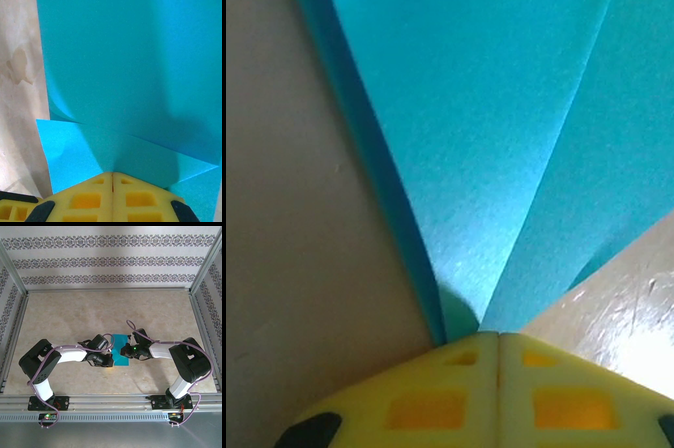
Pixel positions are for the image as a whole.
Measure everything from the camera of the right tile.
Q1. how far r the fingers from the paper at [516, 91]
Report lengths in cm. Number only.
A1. 4.9

